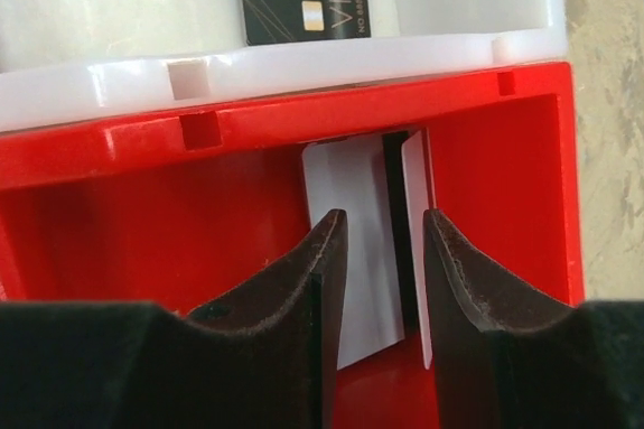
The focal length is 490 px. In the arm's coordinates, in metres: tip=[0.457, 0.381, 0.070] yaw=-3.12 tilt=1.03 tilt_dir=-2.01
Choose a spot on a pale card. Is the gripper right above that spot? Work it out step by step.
Pale card: at (354, 194)
Where the gripper would land: (307, 204)
Error right in the picture ≈ 0.012 m
Error up in the picture ≈ 0.005 m
Picture right, in the arm's axes = (cos(yaw), sin(yaw)) = (cos(-3.12), sin(-3.12)) = (-1.000, -0.022)
Picture up, in the arm's axes = (-sin(yaw), cos(yaw)) = (0.022, -1.000)
Move = error right × picture right + error up × picture up = 0.012 × (-1.000, -0.022) + 0.005 × (0.022, -1.000) = (-0.012, -0.005) m
Goal = tip + move = (0.457, 0.381) + (-0.012, -0.005) = (0.445, 0.376) m
Distance to move = √((-0.012)² + (-0.005)²) = 0.013 m
Lined up (within 0.02 m)? 0.013 < 0.02, so yes
